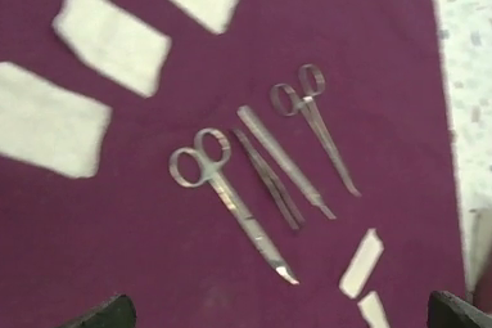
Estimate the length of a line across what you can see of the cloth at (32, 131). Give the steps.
Physical size ≈ 4.8 cm
Edge pixels: (20, 160), (53, 85)
Apparent size = √((53 − 20)² + (160 − 85)²) = 82 px
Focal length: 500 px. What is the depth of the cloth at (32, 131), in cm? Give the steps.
Distance from the camera = focal length × physical size / apparent size = 500 × 4.8 / 82 = 29.3 cm
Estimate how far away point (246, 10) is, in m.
0.402
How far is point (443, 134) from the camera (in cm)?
59.9
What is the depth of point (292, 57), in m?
0.433
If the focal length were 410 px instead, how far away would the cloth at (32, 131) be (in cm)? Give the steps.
Distance from the camera = focal length × physical size / apparent size = 410 × 4.8 / 82 = 24.0 cm
